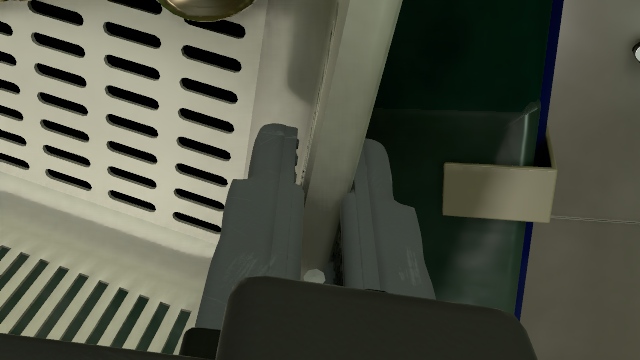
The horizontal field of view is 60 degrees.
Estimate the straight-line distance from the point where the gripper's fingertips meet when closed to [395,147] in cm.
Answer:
5.0

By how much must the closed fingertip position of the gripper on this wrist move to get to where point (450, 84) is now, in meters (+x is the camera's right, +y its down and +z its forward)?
(0.044, -0.029, 0.023)

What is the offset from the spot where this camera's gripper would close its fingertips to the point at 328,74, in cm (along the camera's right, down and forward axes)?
(0.3, -2.0, -4.4)

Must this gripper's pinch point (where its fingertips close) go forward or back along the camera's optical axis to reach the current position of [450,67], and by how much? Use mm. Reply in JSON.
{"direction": "forward", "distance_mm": 20}

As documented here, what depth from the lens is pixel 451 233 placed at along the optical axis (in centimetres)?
21.0

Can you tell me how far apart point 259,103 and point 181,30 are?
36 mm

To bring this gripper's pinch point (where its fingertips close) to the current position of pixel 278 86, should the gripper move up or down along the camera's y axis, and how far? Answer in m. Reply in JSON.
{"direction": "up", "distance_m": 0.030}

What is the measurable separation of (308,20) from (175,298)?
133 millimetres

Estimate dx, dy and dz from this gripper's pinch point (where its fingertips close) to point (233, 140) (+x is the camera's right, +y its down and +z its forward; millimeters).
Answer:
(-31, -13, 49)

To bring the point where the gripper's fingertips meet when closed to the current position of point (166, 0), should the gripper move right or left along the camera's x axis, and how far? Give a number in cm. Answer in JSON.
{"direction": "left", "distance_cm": 4.9}

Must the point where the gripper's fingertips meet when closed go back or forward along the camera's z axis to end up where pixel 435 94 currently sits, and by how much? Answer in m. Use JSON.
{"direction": "forward", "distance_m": 0.026}

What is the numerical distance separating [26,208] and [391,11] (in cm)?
21.7

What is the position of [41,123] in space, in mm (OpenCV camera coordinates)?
(-116, -23, 229)

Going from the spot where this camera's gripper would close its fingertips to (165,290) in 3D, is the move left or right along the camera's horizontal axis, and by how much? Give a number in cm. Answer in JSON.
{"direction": "left", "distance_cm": 6.6}

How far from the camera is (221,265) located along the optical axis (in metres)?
0.100

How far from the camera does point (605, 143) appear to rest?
93.5 cm

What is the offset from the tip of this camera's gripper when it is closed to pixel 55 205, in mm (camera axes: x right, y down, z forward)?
(-119, 14, 92)

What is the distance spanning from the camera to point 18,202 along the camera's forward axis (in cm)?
25.5

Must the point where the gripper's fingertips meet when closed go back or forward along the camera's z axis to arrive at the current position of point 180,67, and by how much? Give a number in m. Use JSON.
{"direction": "forward", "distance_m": 0.039}

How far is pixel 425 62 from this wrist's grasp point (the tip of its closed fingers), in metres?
0.055
